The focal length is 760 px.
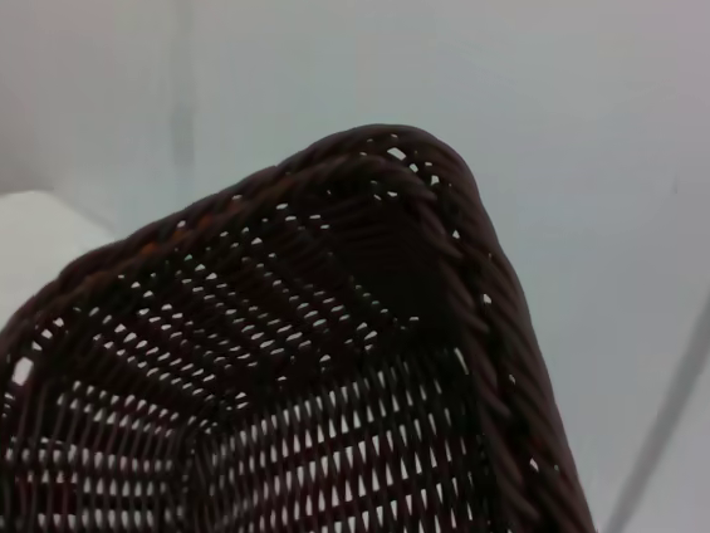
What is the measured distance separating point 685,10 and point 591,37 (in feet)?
0.148

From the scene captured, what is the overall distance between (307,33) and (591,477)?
1.064 ft

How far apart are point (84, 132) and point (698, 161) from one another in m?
0.527

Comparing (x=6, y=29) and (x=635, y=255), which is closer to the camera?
(x=635, y=255)

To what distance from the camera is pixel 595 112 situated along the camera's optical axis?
0.384 m

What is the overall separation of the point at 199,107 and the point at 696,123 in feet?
1.184

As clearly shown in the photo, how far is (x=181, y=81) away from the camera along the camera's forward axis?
58.3 cm

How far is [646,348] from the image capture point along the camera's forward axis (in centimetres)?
40.6

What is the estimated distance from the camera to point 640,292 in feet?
1.307

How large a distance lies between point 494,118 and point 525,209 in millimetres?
54

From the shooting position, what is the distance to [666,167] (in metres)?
0.370

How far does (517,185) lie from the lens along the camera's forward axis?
42.5 cm

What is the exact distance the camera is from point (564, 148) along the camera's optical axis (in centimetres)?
40.1

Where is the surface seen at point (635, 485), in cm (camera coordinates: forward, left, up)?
(43.5, -15.9, -12.4)

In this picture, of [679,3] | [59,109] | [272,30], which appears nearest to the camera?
[679,3]

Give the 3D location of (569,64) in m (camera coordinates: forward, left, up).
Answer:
(0.383, -0.108, 0.102)

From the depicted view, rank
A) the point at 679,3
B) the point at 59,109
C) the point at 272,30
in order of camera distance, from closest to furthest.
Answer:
the point at 679,3, the point at 272,30, the point at 59,109

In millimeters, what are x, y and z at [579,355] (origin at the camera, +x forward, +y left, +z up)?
(433, -128, -50)

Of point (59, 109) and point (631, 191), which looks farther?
point (59, 109)

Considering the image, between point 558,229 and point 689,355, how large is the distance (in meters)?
0.092

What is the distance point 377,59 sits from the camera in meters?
0.458

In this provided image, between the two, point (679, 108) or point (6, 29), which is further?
point (6, 29)

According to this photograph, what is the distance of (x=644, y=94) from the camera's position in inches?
14.39
